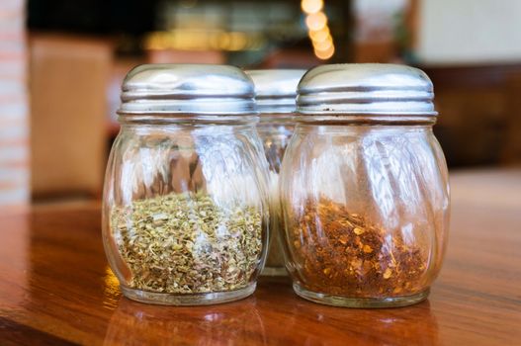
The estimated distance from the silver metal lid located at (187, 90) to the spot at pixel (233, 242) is 0.07 m.
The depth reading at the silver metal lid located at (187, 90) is 0.53 m.
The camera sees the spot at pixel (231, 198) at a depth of 0.55 m.
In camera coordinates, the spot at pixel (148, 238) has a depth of 0.54 m.
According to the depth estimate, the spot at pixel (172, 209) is 0.54 m from the camera.
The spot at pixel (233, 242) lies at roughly 0.54 m from the camera.
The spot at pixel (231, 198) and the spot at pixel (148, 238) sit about 0.04 m from each other.
